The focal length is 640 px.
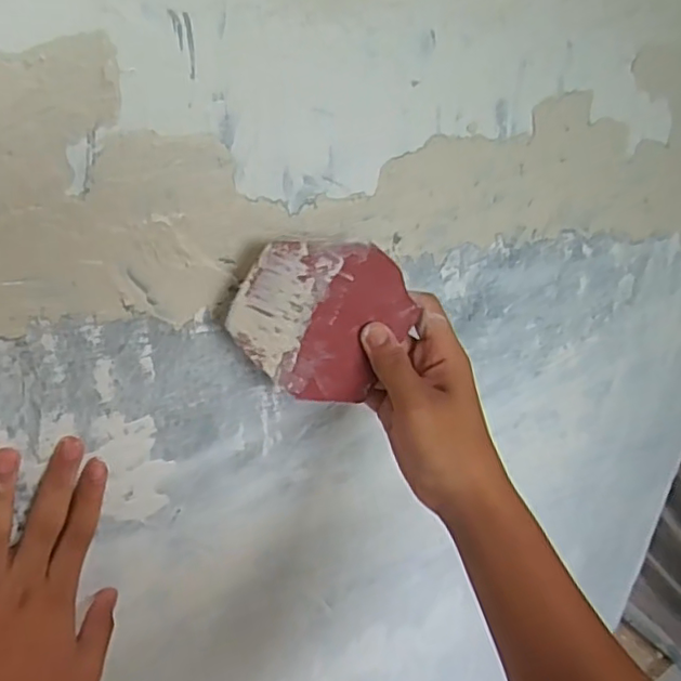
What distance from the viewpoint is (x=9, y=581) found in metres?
0.35

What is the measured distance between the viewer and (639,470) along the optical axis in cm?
86.6

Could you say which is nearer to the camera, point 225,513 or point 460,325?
point 225,513

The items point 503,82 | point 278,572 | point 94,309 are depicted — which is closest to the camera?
point 94,309

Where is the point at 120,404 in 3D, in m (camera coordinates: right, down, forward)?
(-0.126, 0.036, 0.367)

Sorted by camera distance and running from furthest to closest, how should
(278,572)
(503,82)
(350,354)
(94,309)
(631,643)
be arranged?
(631,643)
(278,572)
(503,82)
(350,354)
(94,309)

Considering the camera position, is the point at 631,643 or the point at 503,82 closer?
the point at 503,82

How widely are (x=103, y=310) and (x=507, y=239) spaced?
1.001 feet

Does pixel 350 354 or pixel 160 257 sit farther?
pixel 350 354

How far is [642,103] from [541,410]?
0.29 m

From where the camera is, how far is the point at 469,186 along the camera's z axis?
1.469 ft

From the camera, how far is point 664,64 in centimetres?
50.1

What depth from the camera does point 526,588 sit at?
1.136 ft

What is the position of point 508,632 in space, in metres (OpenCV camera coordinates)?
(0.090, 0.157, 0.353)

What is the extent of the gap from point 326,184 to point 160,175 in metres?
0.10

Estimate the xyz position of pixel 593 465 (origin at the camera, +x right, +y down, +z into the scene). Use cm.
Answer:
(29.8, 14.6, 77.1)

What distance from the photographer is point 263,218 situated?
14.37 inches

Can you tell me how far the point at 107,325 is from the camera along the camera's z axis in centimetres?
34.2

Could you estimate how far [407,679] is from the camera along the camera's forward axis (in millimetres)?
755

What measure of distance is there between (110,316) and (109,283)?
0.02 metres

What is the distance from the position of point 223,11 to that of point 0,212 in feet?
0.46

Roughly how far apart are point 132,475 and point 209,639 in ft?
0.63

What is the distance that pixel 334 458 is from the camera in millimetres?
496
